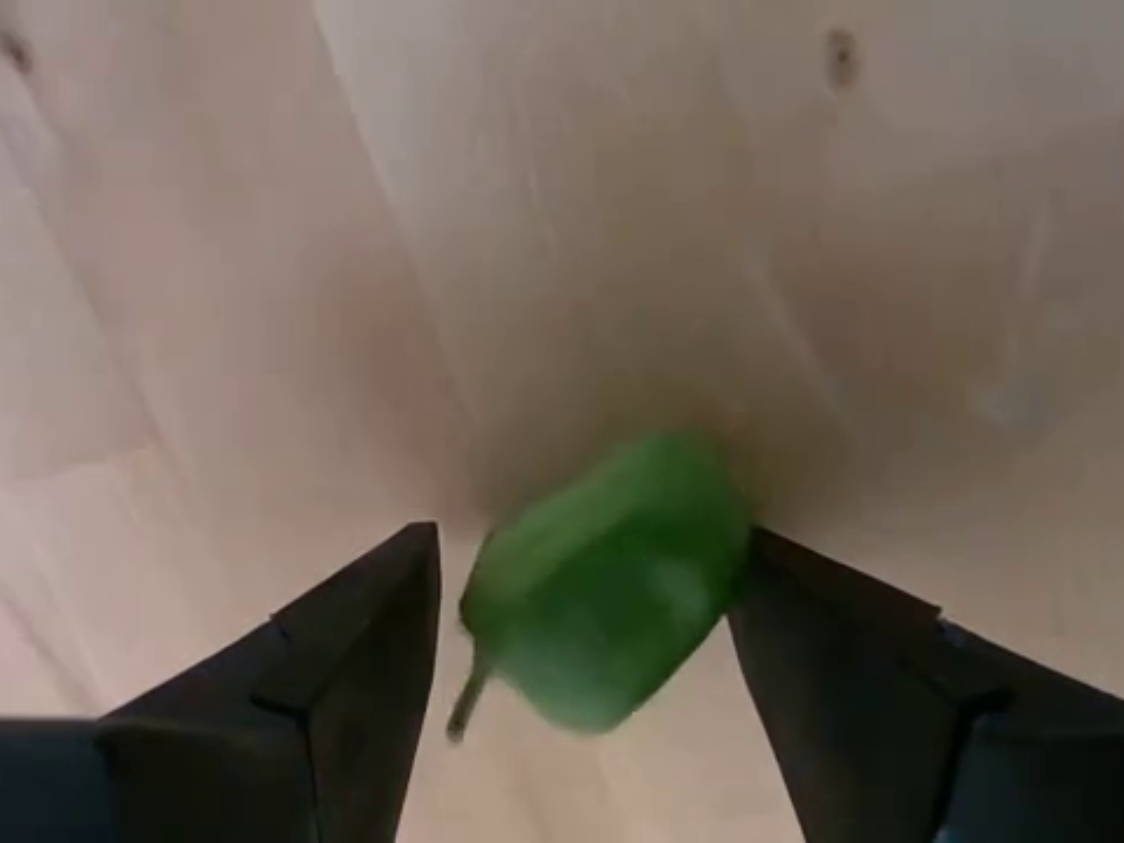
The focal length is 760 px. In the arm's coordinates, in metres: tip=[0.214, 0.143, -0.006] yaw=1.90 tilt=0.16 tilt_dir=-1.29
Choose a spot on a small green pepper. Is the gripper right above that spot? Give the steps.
Small green pepper: pixel (602, 574)
Where the gripper would land: (596, 561)
Error right in the picture ≈ 0.001 m
Error up in the picture ≈ 0.007 m
Picture right, in the arm's axes = (cos(yaw), sin(yaw)) = (cos(1.90), sin(1.90)) = (-0.323, 0.946)
Picture up, in the arm's axes = (-sin(yaw), cos(yaw)) = (-0.946, -0.323)
Move = error right × picture right + error up × picture up = 0.001 × (-0.323, 0.946) + 0.007 × (-0.946, -0.323) = (-0.007, -0.001) m
Goal = tip + move = (0.214, 0.143) + (-0.007, -0.001) = (0.207, 0.142) m
Distance to move = √((-0.007)² + (-0.001)²) = 0.007 m
Lined up (within 0.02 m)? 0.007 < 0.02, so yes
